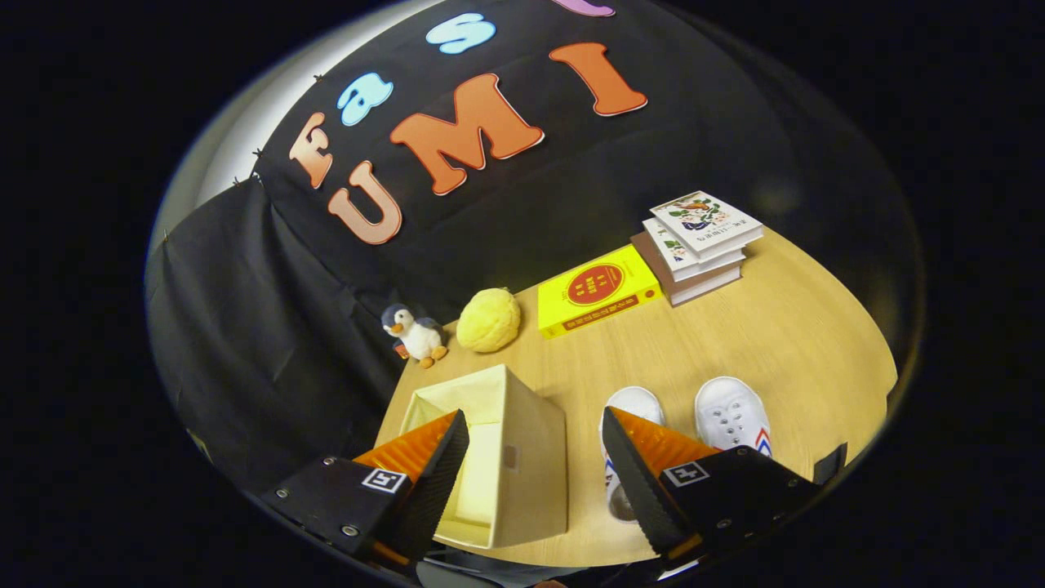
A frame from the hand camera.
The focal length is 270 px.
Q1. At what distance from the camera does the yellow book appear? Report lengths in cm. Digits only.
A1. 52.9

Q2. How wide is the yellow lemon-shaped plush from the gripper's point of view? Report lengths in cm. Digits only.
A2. 13.2

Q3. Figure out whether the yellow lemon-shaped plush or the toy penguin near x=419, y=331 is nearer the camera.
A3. yellow lemon-shaped plush

